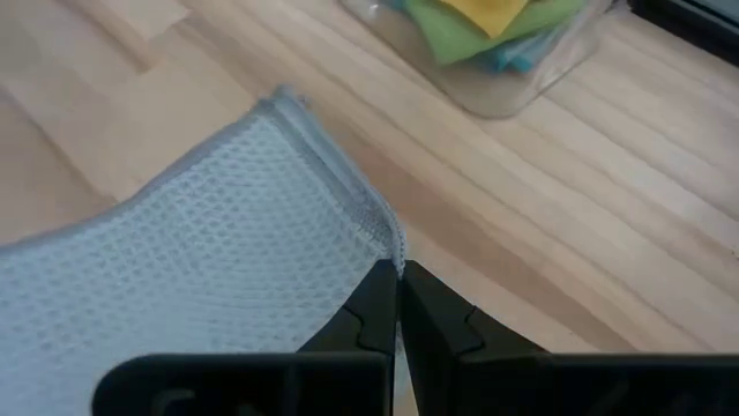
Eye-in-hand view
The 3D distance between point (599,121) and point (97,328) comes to 34 centimetres.
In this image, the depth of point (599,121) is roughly 27 centimetres.
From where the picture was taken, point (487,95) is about 27 centimetres away.
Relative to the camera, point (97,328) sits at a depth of 19 centimetres.
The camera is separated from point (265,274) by 20 centimetres.
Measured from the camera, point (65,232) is 21 centimetres away.
